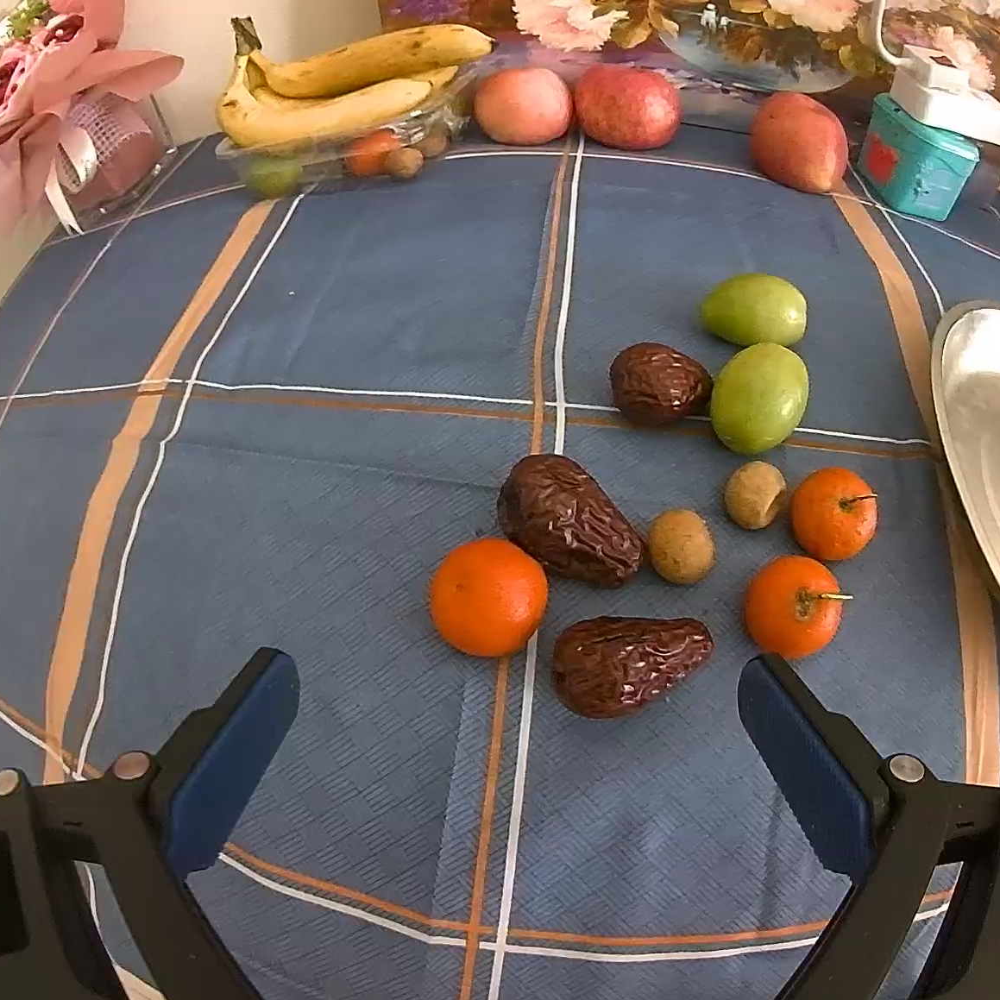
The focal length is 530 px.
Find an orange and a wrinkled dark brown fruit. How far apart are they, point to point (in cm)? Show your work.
Orange: at (487, 596), depth ≈ 16.2 cm
Wrinkled dark brown fruit: at (555, 510), depth ≈ 17.4 cm
Difference in the image plane ≈ 3.4 cm
Depth difference = 17.4 - 16.2 = 1.2 cm
Straight-line distance = √(difference in the image plane² + depth difference²) = √(3.4² + 1.2²) = 3.6 cm
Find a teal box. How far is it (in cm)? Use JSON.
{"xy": [900, 152], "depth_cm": 25.4}
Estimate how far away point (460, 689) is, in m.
0.18
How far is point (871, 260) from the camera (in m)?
0.25
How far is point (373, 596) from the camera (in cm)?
19.4
